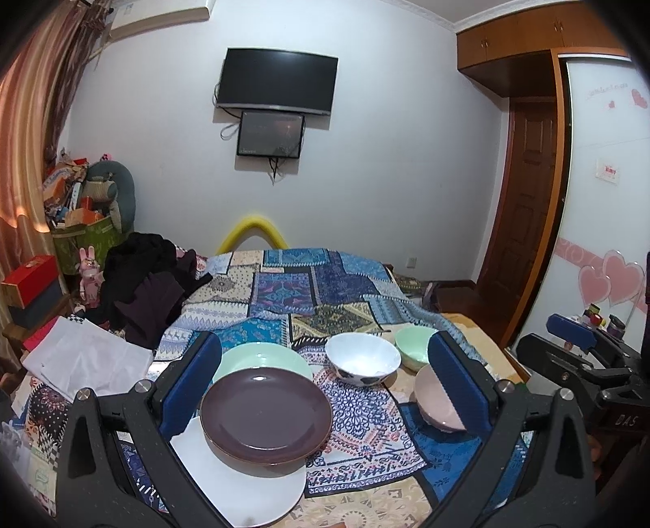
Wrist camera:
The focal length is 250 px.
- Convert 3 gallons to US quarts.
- 3 gallons equals 12 US quarts.
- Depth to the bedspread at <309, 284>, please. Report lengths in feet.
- 2.7 feet
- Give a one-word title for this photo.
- Dishware
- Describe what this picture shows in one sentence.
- Several plates and bowls sit on a patterned patchwork cover in a room with two dark screens mounted on a white wall, with black gripper parts in the foreground.
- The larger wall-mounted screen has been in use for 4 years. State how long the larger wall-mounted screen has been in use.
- 4 years
